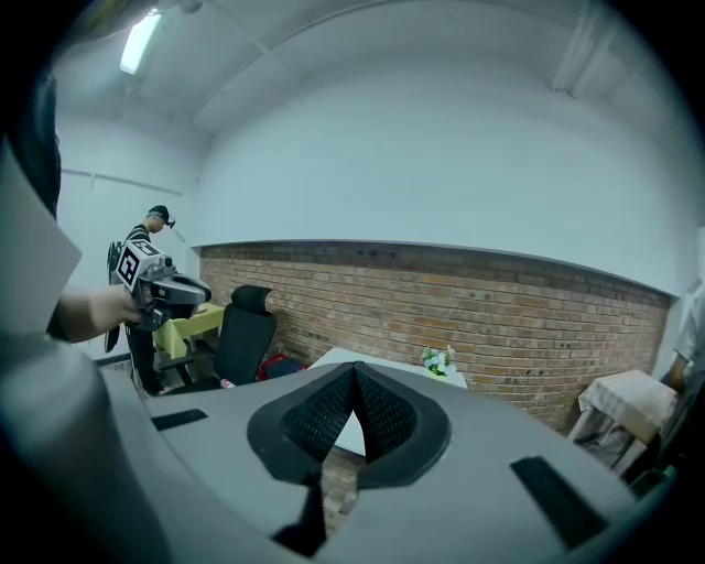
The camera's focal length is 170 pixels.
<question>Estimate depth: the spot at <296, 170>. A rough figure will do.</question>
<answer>I'd estimate 0.96 m.</answer>
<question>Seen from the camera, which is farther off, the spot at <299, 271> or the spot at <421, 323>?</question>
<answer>The spot at <299, 271>, it's more distant.</answer>
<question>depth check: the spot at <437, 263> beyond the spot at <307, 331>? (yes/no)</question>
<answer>No</answer>
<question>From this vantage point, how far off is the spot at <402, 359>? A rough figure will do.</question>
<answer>It's roughly 0.92 m from the lens.</answer>
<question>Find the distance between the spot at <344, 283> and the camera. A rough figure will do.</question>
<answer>Roughly 1.03 m.</answer>
